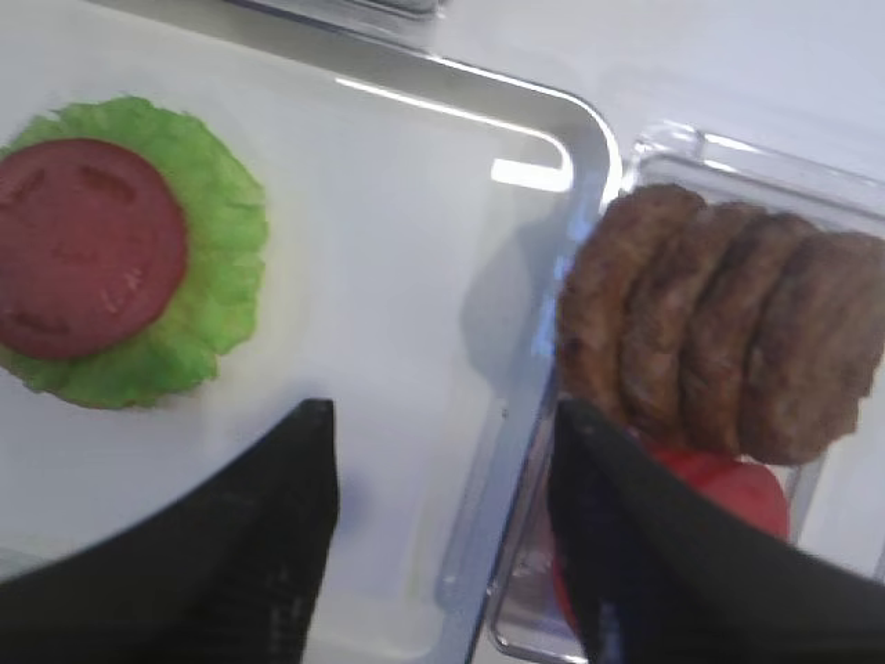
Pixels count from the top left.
- Estimate how much forward motion is left before the fingertips draw level with the frilly bright green lettuce leaf seen at (208, 318).
- 0.144 m
- Estimate how much forward motion is left before the fingertips draw level with the round red tomato slice seen at (93, 234).
- 0.135 m
- To aim straight at the round red tomato slice seen at (93, 234), how far up or down in the end effector's frame should the gripper travel?
- 0.011 m up
